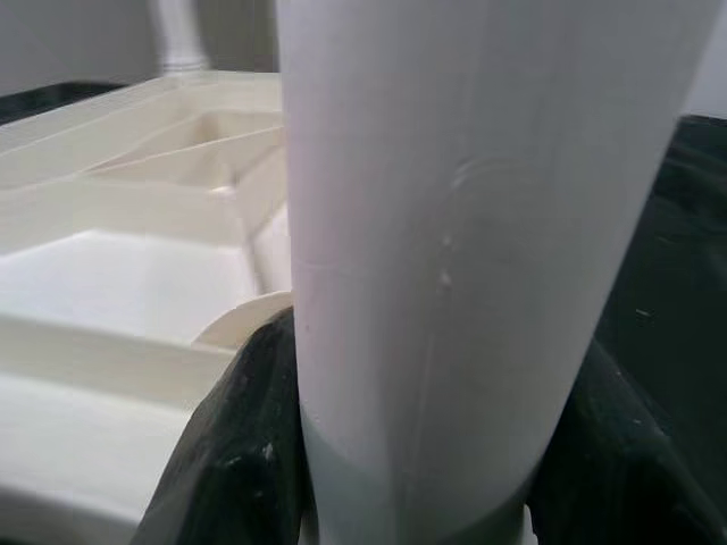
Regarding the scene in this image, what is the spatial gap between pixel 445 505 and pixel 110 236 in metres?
0.251

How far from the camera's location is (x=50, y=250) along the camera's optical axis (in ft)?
0.807

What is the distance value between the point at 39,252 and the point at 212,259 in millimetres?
97

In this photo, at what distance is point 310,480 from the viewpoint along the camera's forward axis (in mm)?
65

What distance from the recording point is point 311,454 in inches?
2.48

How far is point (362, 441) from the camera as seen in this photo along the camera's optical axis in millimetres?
57

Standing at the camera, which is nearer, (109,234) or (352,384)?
(352,384)

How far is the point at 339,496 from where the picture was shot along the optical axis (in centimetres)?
6.2

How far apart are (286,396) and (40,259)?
9.44 inches

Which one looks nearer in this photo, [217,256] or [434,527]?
[434,527]

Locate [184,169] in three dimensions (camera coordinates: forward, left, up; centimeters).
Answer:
(29.5, 11.6, 6.4)

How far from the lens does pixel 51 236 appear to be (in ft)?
0.836

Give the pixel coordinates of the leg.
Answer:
(477, 227)

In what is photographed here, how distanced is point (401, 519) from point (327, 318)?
0.095 feet

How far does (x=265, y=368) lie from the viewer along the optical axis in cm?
6.3

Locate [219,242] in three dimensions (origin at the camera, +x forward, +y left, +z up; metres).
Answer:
(0.244, 0.077, 0.014)

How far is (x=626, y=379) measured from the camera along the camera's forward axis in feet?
0.200
